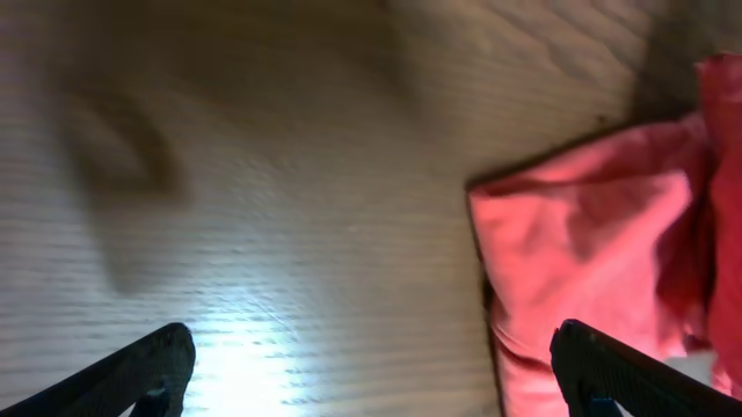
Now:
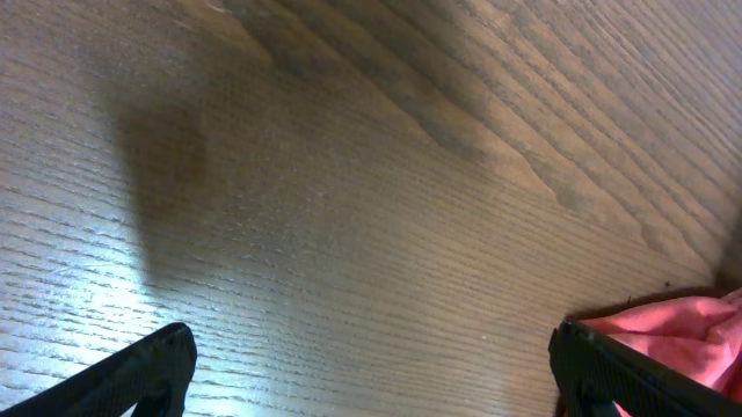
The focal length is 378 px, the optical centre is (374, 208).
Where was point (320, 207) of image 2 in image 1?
[14, 103]
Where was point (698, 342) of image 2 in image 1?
[644, 178]
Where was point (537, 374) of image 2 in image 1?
[446, 260]
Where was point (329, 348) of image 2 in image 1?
[124, 286]
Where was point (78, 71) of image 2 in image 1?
out of view
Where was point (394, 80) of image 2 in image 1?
out of view
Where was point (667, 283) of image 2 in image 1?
[600, 117]
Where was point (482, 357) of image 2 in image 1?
[360, 254]
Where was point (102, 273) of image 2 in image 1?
out of view
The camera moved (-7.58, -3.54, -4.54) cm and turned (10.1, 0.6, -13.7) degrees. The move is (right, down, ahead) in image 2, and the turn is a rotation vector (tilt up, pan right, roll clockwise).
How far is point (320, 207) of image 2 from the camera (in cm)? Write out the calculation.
Match in image 1: (14, 103)
Lens distortion: small
With the camera's turn undone = (14, 103) rotated by (-10.1, -0.6, 13.7) degrees = (51, 93)
Shift in x = 51 - 320 = -269 px
Pixels from centre = 51 - 374 = -323 px
Depth = (focal length · move right - pixels from centre · move ahead) / shift = (378 · (-7.58) - (-323) · (-4.54)) / (-269) = (-2865.24 - 1466.42) / (-269) = -4331.66 / (-269) = 16.1 cm
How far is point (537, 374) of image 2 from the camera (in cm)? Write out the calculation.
Match in image 1: (446, 260)
Lens distortion: small
With the camera's turn undone = (446, 260) rotated by (-10.1, -0.6, 13.7) degrees = (422, 346)
Shift in x = 422 - 537 = -115 px
Pixels from centre = 422 - 374 = 48 px
Depth = (focal length · move right - pixels from centre · move ahead) / shift = (378 · (-7.58) - 48 · (-4.54)) / (-115) = (-2865.24 - (-217.92)) / (-115) = -2647.32 / (-115) = 23.0 cm
